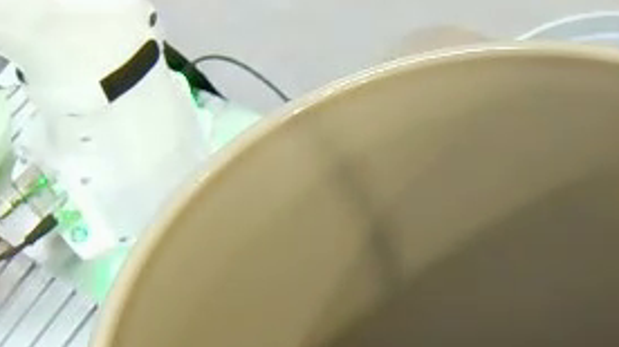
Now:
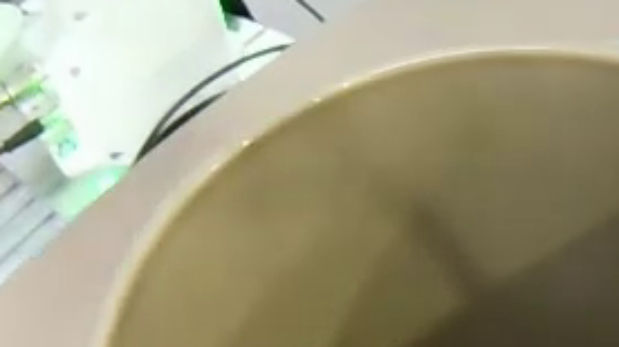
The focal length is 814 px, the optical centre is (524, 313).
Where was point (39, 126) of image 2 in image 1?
[53, 220]
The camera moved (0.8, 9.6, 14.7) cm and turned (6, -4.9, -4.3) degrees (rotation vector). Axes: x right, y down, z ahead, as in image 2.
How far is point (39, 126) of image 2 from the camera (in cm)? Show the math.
Same point in image 1: (53, 220)
Lens distortion: too large to triangulate
Depth by eye ≈ 51.4 cm
